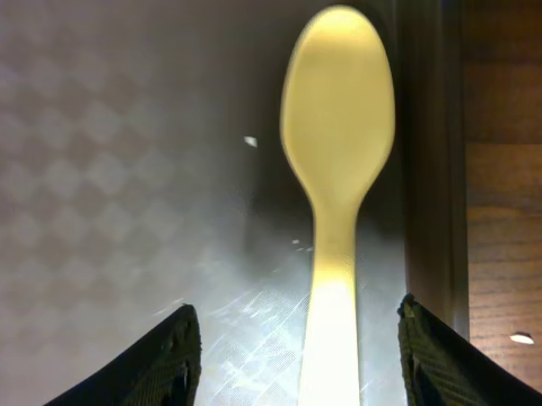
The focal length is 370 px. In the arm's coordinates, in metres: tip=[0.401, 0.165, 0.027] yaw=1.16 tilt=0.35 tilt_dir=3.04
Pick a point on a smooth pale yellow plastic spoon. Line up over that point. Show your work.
Smooth pale yellow plastic spoon: pixel (337, 106)
Spot straight below the gripper: (302, 293)
Error right in the image: about 0.010 m
Error up in the image: about 0.061 m
Image right, in the arm's axes = (cos(yaw), sin(yaw)) = (cos(1.16), sin(1.16)) = (0.399, 0.917)
Image up, in the arm's axes = (-sin(yaw), cos(yaw)) = (-0.917, 0.399)
Move = error right * image right + error up * image up = 0.010 * (0.399, 0.917) + 0.061 * (-0.917, 0.399) = (-0.052, 0.034) m
Target = tip + move = (0.401, 0.165) + (-0.052, 0.034) = (0.349, 0.199) m
Length of the move = sqrt((-0.052)^2 + 0.034^2) = 0.062 m
Lined up already (within 0.02 m)? 0.062 >= 0.02, so no
